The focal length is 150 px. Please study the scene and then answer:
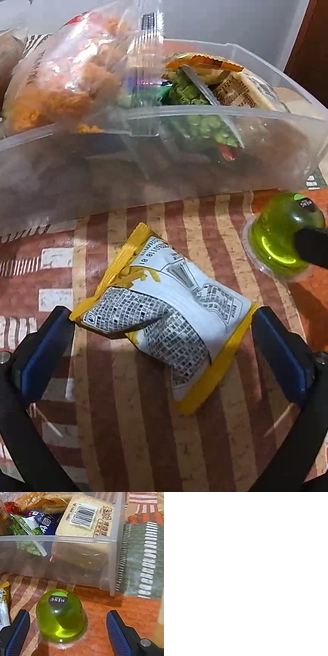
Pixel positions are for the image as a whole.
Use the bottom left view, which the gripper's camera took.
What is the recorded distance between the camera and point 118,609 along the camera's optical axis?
149 mm

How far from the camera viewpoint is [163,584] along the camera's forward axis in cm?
15.3

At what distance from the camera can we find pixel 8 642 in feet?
0.23

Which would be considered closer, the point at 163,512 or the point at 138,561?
the point at 138,561

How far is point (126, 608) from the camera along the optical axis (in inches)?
5.77

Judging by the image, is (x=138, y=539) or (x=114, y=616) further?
(x=138, y=539)

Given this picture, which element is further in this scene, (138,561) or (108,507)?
(138,561)

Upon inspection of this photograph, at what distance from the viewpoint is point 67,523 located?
0.13 m

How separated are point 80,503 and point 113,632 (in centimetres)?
12.6

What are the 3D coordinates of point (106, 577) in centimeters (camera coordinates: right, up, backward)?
(2.3, -0.3, -13.9)

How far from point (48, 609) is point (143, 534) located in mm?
154

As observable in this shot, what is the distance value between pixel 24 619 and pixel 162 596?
137 mm

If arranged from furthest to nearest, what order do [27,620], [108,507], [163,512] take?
[163,512], [108,507], [27,620]

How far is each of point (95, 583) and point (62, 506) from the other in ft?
0.30

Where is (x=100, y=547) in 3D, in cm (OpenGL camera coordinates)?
(1.3, 1.9, -10.7)

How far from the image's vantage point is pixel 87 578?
5.99 inches

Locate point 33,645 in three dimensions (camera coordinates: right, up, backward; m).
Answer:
(-0.046, -0.069, -0.126)

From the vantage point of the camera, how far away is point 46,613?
11.8 cm

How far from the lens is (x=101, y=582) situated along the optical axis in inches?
5.96

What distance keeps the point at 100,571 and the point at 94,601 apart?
41 millimetres

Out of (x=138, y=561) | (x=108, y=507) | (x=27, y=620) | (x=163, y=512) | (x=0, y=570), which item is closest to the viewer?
(x=27, y=620)

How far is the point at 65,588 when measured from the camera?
0.17 metres

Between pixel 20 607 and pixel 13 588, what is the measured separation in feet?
0.11
